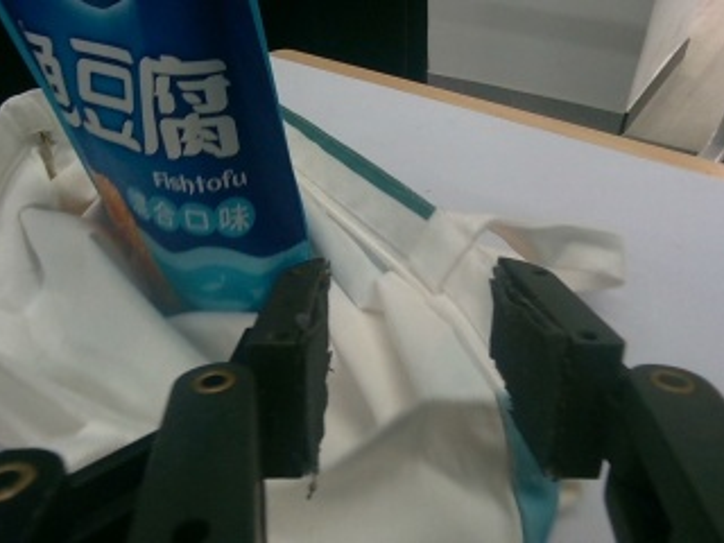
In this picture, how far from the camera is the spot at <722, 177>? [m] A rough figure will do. 0.38
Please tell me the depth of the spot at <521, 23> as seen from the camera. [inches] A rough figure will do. 64
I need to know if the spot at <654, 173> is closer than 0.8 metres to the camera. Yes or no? Yes
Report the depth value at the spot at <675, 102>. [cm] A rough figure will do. 174
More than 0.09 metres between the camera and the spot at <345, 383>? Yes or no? Yes
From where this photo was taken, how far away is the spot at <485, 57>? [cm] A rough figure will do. 176
